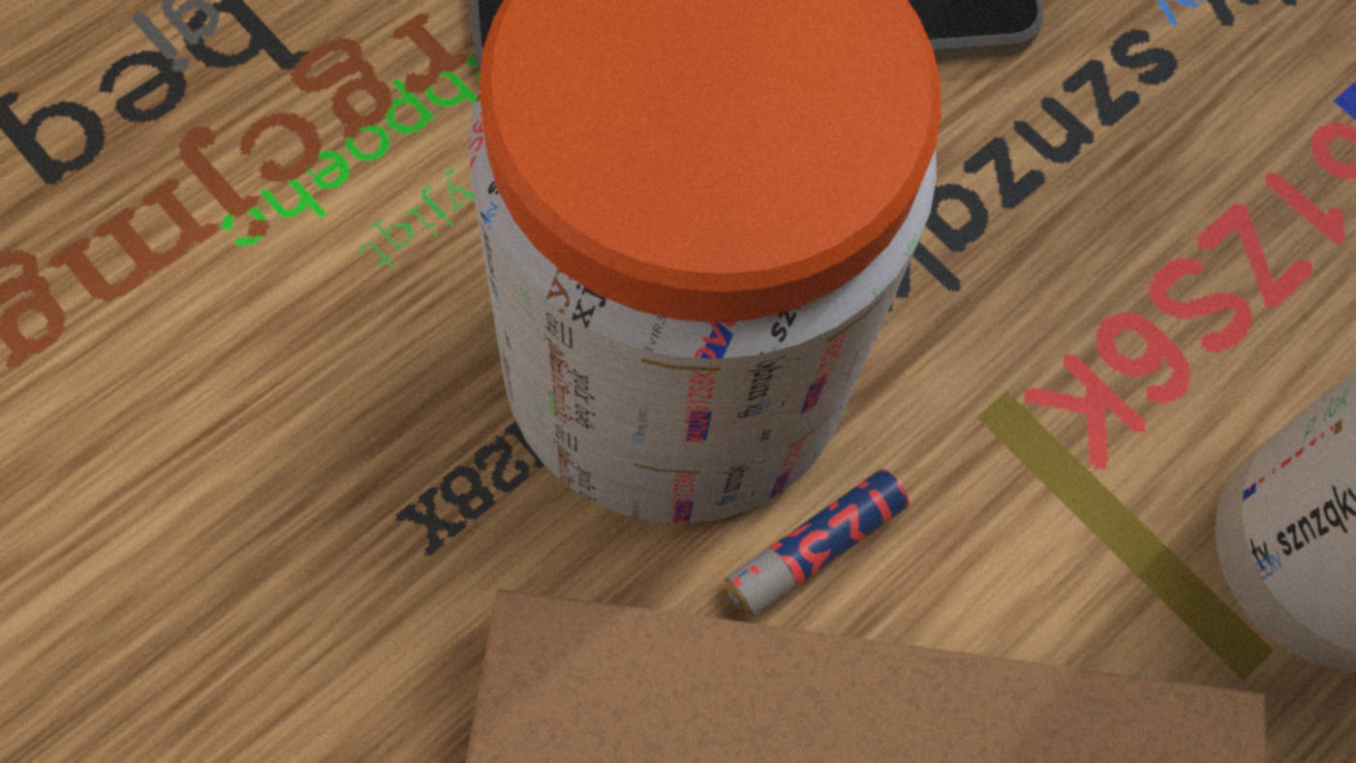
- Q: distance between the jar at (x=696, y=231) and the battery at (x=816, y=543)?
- 0.113 meters
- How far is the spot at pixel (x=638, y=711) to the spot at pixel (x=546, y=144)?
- 0.113 meters
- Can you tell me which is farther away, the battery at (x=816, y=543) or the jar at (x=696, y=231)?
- The battery
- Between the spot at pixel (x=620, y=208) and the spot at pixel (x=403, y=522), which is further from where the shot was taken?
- The spot at pixel (x=403, y=522)
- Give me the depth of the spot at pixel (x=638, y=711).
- 0.271 meters
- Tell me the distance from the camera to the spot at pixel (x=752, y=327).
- 0.225 meters
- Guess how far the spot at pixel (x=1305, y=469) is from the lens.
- 0.281 meters
